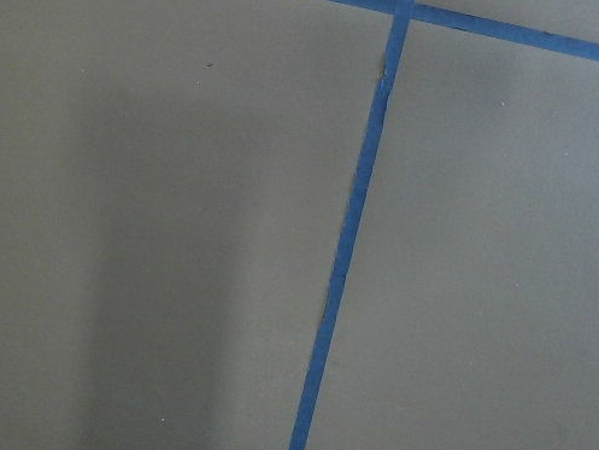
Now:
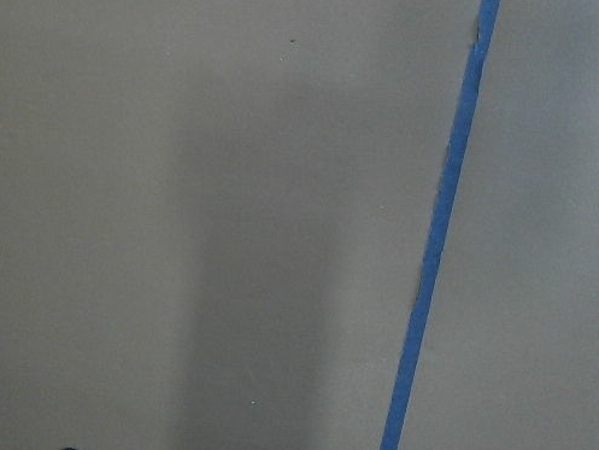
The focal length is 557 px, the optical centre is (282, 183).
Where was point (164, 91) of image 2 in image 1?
[77, 108]
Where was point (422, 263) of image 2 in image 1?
[328, 283]
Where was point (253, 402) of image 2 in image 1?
[162, 420]
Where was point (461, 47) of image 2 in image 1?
[368, 81]
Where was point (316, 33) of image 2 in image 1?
[232, 59]
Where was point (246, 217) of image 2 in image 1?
[159, 237]
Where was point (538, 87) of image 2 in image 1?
[436, 122]
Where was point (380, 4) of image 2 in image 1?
[294, 35]
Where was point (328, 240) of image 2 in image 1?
[240, 261]
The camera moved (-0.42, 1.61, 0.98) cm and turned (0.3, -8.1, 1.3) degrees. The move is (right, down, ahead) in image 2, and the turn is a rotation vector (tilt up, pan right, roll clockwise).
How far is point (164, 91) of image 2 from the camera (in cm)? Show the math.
Same point in image 1: (77, 108)
Lens distortion: small
Without the rotation = (77, 108) rotated by (-0.3, 8.1, -1.3) degrees = (161, 118)
Disparity in y = 118 - 91 = 27 px
Pixels from centre = 118 - 183 = -65 px
Depth = (focal length * move down - pixels from centre * move ahead) / disparity = (557 * 1.61 - (-65) * 0.98) / 27 = (896.77 - (-63.7)) / 27 = 960.47 / 27 = 35.6 cm
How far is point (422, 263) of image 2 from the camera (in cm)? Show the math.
Same point in image 1: (328, 283)
Lens distortion: small
Without the rotation = (328, 283) rotated by (-0.3, 8.1, -1.3) degrees = (411, 286)
Disparity in y = 286 - 263 = 23 px
Pixels from centre = 286 - 183 = 103 px
Depth = (focal length * move down - pixels from centre * move ahead) / disparity = (557 * 1.61 - 103 * 0.98) / 23 = (896.77 - 100.94) / 23 = 795.83 / 23 = 34.6 cm
